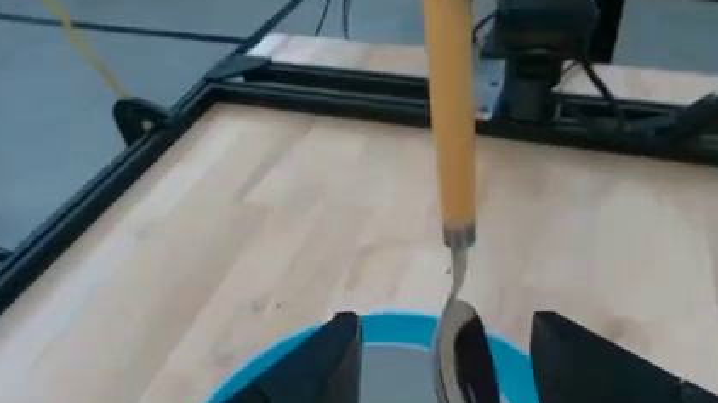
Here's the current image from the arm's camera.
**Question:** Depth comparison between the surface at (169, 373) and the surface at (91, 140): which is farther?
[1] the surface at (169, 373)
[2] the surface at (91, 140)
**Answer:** [2]

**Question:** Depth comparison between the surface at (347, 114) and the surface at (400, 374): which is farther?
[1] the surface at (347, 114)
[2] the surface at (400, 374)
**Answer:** [1]

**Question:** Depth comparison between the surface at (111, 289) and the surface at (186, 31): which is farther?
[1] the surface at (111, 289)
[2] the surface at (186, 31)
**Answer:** [2]

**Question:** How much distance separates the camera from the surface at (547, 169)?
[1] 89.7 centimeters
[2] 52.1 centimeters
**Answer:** [2]

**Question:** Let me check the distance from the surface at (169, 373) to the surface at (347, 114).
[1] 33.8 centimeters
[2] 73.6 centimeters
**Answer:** [1]

